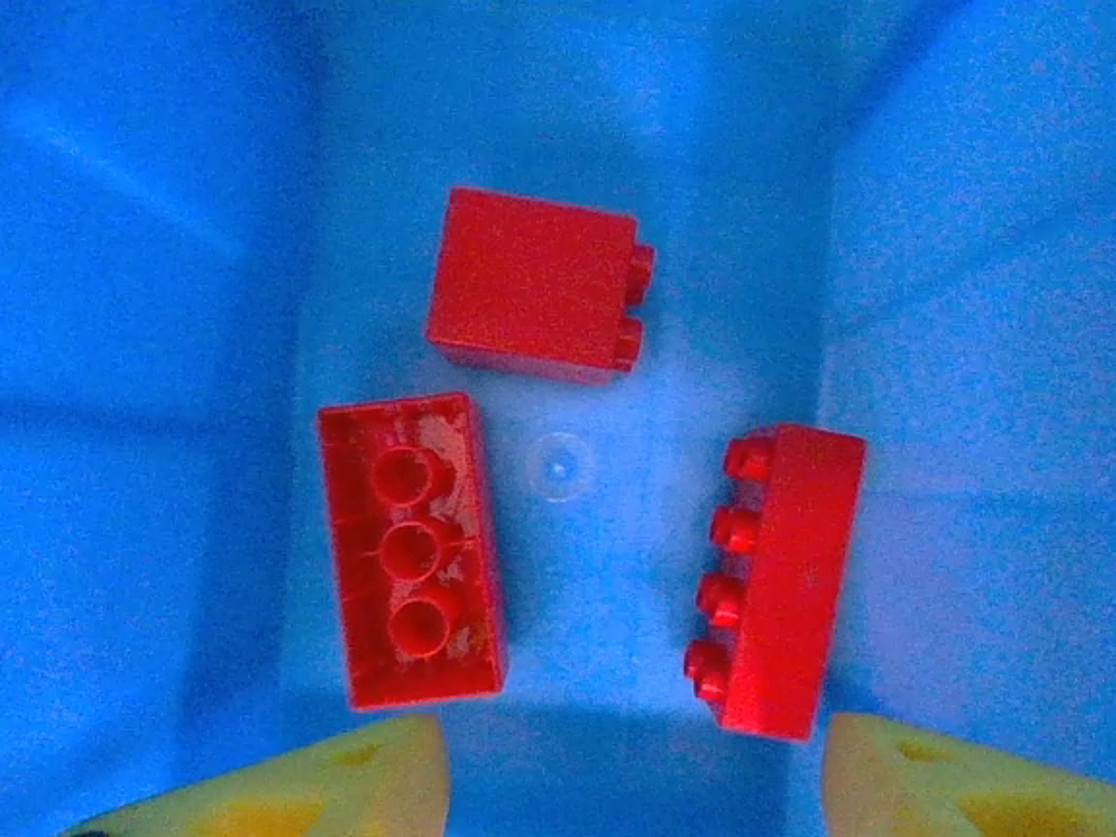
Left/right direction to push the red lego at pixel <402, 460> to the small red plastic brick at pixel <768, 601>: right.
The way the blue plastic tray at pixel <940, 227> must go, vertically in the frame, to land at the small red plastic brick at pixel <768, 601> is down.
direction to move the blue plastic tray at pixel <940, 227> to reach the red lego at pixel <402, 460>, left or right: left
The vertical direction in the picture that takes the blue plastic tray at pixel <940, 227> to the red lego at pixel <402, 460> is down.
